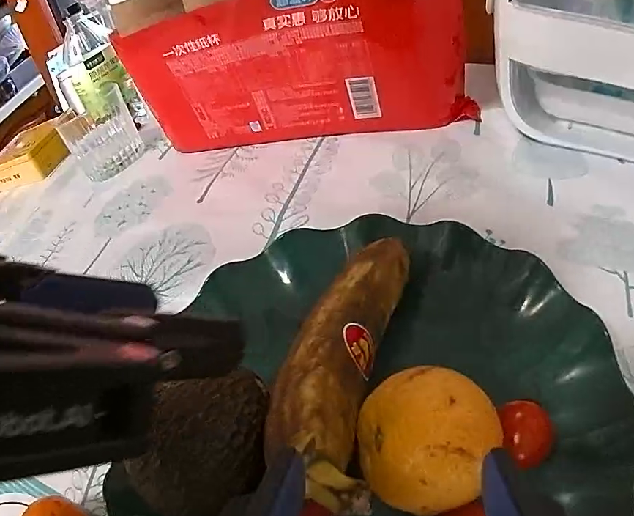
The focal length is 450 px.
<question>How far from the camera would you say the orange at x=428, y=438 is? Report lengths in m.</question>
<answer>0.127</answer>
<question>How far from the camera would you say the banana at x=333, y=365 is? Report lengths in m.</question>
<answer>0.171</answer>
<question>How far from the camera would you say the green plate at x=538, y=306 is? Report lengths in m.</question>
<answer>0.190</answer>
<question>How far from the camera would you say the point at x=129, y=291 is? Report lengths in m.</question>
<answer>0.159</answer>
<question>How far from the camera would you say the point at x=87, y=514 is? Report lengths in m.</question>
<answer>0.198</answer>
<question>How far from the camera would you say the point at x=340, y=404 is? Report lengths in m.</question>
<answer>0.154</answer>
